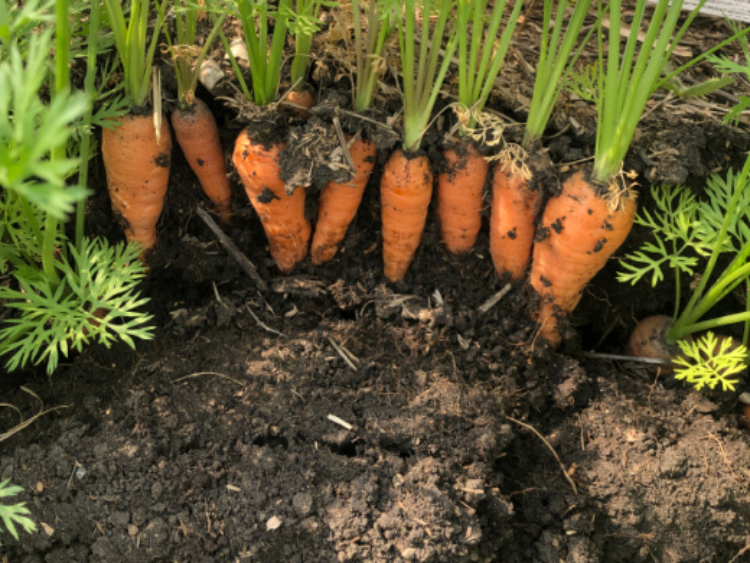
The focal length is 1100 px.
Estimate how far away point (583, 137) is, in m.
0.747
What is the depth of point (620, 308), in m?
0.801
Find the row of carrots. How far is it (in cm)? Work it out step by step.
Pixel: (401, 204)
Edges: (103, 152), (622, 243)
Span in pixels = √((622 − 103)² + (243 − 152)²) = 527 px
True span ≈ 36.0 cm
Distance from the camera = focal length × true span / span in pixels = 1100 × 36.0 / 527 = 75.1 cm
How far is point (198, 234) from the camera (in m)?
0.800
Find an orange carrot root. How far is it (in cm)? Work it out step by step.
Pixel: (576, 247)
Edges: (541, 334), (599, 191)
Span in pixels = √((599 − 541)² + (334 − 191)²) = 154 px
True span ≈ 10.2 cm
Distance from the camera = focal length × true span / span in pixels = 1100 × 10.2 / 154 = 72.9 cm
